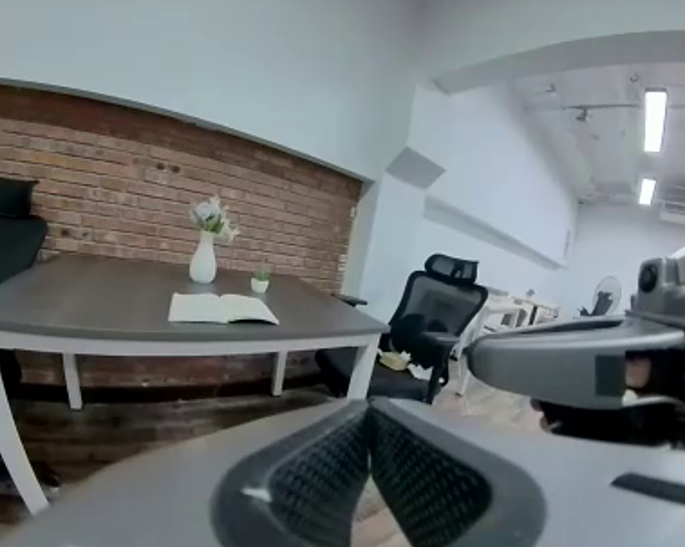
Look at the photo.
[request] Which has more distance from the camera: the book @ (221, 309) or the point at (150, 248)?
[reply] point at (150, 248)
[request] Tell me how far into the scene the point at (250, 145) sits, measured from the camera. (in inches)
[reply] 52.9
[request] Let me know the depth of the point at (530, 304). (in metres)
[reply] 3.495
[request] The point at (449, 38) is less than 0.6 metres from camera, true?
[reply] no
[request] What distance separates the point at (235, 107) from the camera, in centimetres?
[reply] 113.6
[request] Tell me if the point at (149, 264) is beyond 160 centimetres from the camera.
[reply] no
